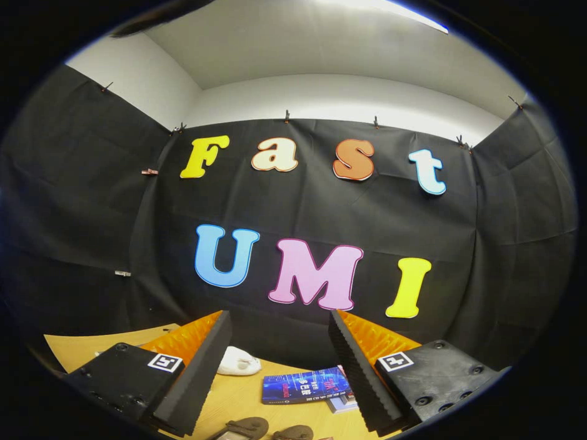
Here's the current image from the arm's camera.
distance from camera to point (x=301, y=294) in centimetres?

~78.2 cm

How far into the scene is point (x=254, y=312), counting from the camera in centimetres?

~79.0 cm

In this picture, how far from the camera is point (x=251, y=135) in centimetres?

~103.6 cm

